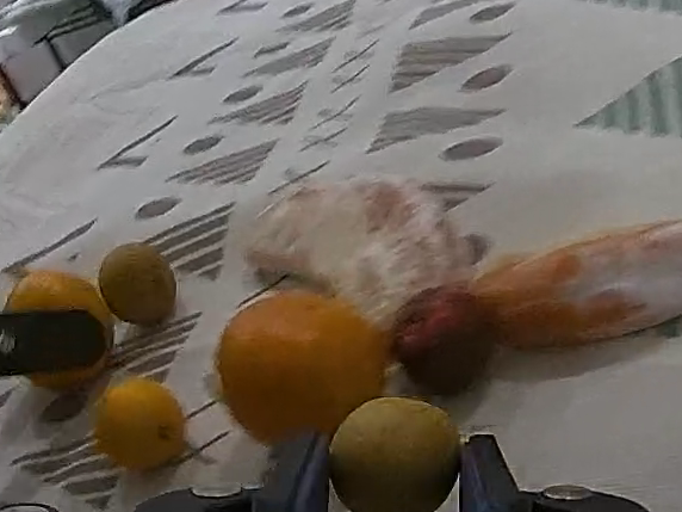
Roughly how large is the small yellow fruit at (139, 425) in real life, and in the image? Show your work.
Actual span ≈ 2.5 cm
Opposite edges: (139, 377), (139, 469)
Span in pixels = 469 - 377 = 92 px
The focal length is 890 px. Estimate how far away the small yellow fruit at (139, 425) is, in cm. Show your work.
Distance from the camera = focal length × actual span / span in pixels = 890 × 2.5 / 92 = 24.2 cm
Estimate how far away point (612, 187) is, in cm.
25.4
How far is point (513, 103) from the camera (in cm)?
30.8
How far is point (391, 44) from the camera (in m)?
0.377
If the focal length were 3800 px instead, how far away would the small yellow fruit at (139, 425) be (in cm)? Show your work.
Distance from the camera = focal length × actual span / span in pixels = 3800 × 2.5 / 92 = 103.3 cm
